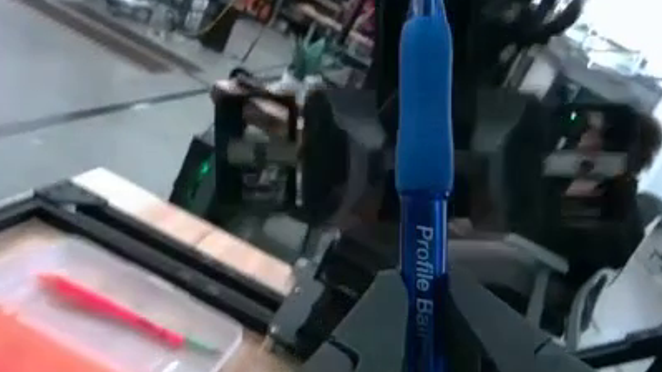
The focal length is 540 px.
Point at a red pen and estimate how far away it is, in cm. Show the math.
Position in the image: (78, 294)
Opposite edges: (38, 276), (184, 347)
Size in the image = √((184 − 38)² + (347 − 276)²) = 162 px
Physical size ≈ 16.6 cm
Depth = focal length × physical size / size in the image = 540 × 16.6 / 162 = 55.3 cm
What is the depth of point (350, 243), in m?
0.599
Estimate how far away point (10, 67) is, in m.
3.329
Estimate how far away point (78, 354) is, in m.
0.485
